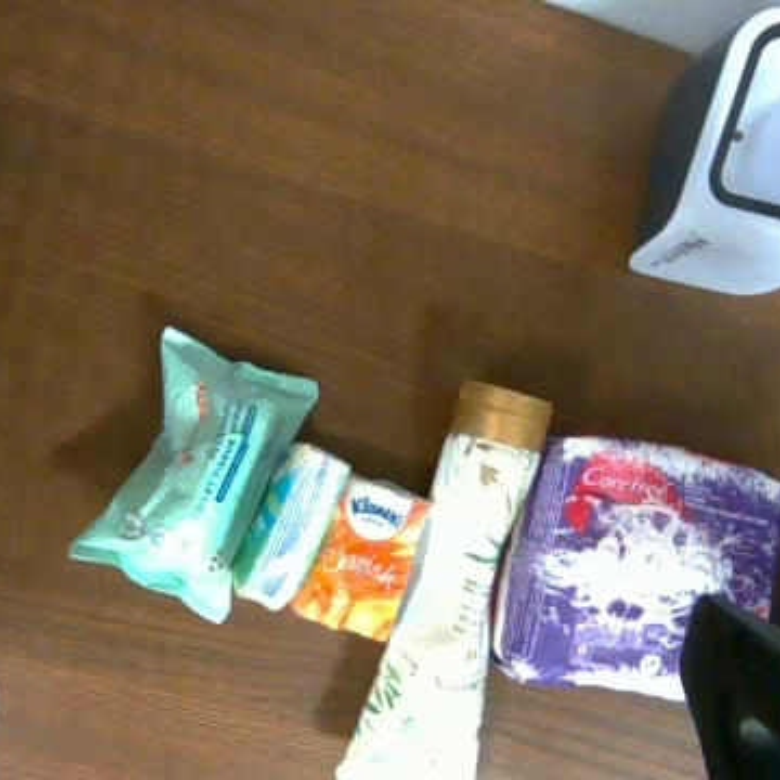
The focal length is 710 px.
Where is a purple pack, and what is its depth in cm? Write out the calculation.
Location: (653, 521)
Opposite edges: (510, 550), (771, 592)
Size in the image = sqrt((771 - 510)**2 + (592 - 550)**2) = 264 px
Physical size ~ 13.2 cm
Distance from the camera = focal length * physical size / size in the image = 710 * 13.2 / 264 = 35.5 cm
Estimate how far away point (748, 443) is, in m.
0.412
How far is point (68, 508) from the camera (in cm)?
35.8
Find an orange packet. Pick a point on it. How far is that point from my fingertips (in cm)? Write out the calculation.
Where the fingertips would meet: pixel (334, 640), depth ~ 9.5 cm
Orange packet: pixel (349, 594), depth ~ 34.6 cm
Ahead = object depth - fingertip depth = 34.6 - 9.5 = 25.1 cm
Right of the fingertips ~ 0.5 cm
Down from the fingertips ~ 6.6 cm
Straight-line distance = sqrt(ahead**2 + right**2 + down**2) = sqrt(25.1**2 + 0.5**2 + 6.6**2) = 26.0 cm
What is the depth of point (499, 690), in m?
0.383
